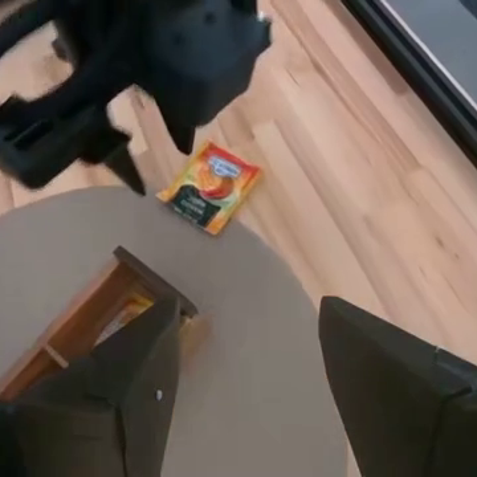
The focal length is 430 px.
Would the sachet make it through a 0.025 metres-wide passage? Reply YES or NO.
NO

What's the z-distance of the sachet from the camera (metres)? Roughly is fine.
Maybe 0.38 metres.

